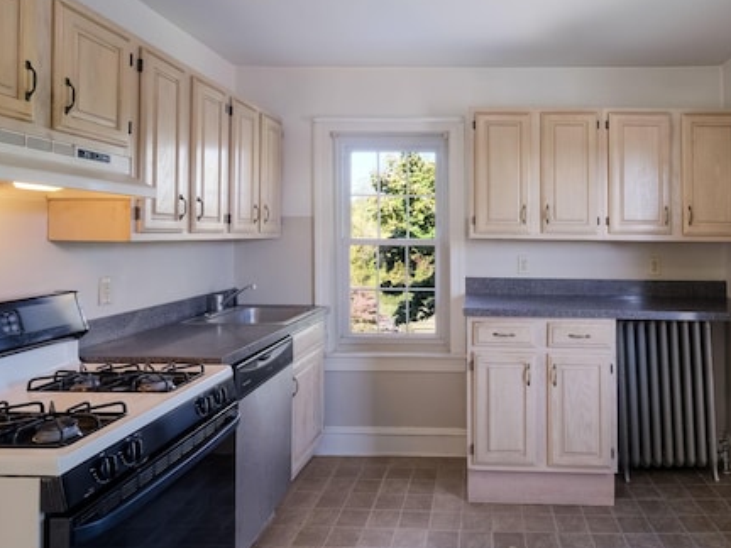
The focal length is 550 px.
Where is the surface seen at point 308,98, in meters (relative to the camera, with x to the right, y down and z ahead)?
(-0.36, -1.13, 3.63)

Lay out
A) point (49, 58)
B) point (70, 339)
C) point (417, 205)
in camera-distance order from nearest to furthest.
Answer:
point (49, 58) → point (70, 339) → point (417, 205)

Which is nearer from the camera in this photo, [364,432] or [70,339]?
[70,339]

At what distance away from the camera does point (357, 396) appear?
361cm

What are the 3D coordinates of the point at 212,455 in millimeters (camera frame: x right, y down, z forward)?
(-494, 593, 1823)

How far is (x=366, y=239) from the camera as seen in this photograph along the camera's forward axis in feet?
12.1

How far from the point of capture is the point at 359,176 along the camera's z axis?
3696 mm

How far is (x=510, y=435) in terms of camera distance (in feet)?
9.31

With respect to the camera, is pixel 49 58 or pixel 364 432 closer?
pixel 49 58

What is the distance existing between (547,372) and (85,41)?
2.43m

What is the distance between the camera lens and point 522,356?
9.27ft

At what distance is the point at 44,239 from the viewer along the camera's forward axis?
2118mm

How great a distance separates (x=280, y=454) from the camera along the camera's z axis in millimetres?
2607

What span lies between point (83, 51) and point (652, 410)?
3247 millimetres

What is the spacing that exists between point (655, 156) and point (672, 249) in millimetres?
645

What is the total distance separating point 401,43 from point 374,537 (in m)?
2.59

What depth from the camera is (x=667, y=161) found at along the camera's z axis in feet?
10.1

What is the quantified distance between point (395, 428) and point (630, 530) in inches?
58.8

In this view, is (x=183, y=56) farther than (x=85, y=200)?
Yes

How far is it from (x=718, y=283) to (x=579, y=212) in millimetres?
1064

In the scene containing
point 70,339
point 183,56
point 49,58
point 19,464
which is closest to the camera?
point 19,464

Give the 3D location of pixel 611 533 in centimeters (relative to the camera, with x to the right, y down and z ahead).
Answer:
(116, 122, 252)

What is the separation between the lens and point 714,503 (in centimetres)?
277
